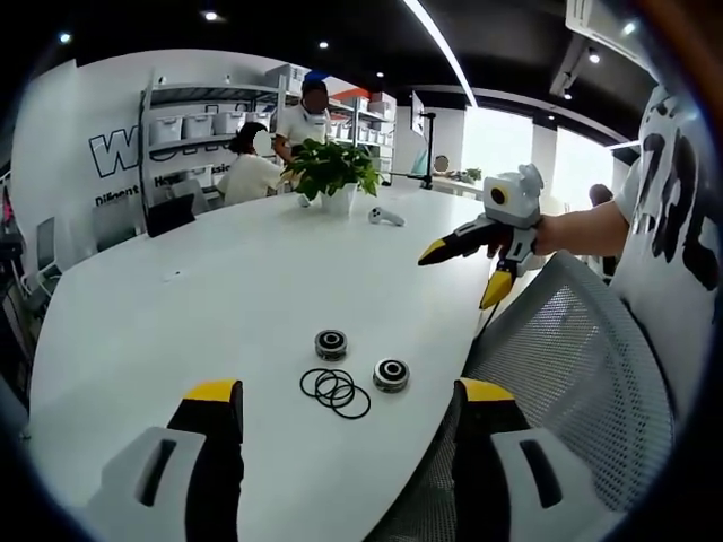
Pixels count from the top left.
Q1. What's the z-distance of the spot at <297, 430> from the camera? [cm] Roughly is fine. Leave out the unit.
A1. 20

Q2. Does the spot at <333, 387> or the spot at <313, 421> sit farther from the camera?
A2. spot at <333, 387>

Q3. What distance separates the spot at <190, 254> from the camera? [cm] Roughly is fine. Leave out the unit.
A3. 56

Q4. What's the camera depth reading for the spot at <506, 163>? [cm] Roughly is fine. Leave out the unit.
A4. 384

Q5. Find the depth of the spot at <494, 367>. [cm] Roughly is fine. Leave out the unit.
A5. 26

Q6. What distance is there between the spot at <333, 387> and the spot at <313, 421>? [cm] Roughly is fine. Leave out the unit.
A6. 5

Q7. What's the camera depth reading for the spot at <219, 159>? [cm] Roughly is fine. Leave out the unit.
A7. 218

